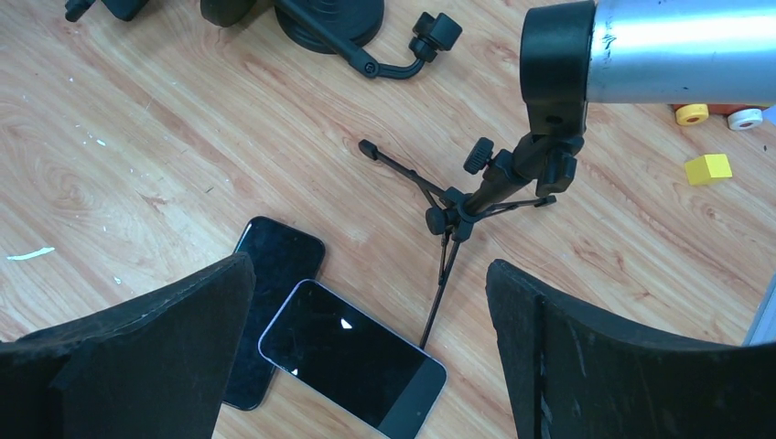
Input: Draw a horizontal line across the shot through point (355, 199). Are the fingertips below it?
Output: yes
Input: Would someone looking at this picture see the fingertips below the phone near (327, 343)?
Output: no
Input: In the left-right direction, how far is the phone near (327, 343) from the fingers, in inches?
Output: left by 1.6
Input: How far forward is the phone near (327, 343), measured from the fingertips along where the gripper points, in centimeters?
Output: 4.2
